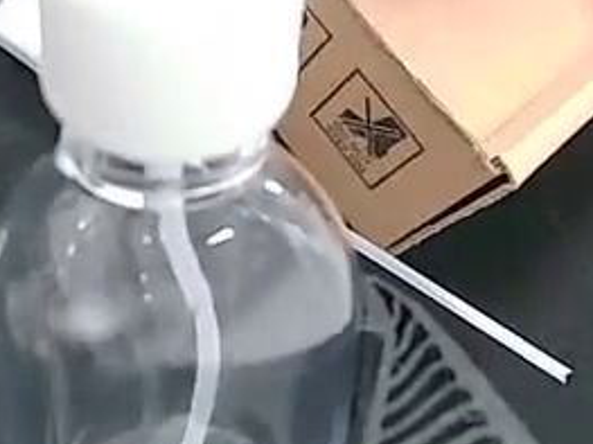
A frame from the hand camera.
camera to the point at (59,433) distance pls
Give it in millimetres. 103 mm
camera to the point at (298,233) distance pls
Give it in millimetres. 105 mm
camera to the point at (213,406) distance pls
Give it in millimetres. 101 mm
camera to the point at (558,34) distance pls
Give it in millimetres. 306 mm
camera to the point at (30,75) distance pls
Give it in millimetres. 226 mm
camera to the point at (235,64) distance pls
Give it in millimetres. 83 mm
